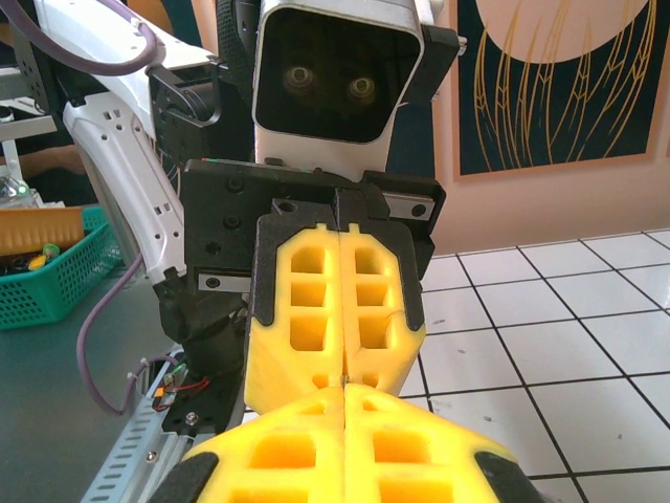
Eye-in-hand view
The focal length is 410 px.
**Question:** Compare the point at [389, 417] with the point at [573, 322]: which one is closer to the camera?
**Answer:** The point at [389, 417]

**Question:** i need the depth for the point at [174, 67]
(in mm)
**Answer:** 281 mm

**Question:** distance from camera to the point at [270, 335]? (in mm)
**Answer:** 105 mm

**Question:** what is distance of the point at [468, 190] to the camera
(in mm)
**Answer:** 723 mm

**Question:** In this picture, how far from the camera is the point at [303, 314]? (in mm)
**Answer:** 111 mm

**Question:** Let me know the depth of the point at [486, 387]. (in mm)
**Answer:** 430 mm

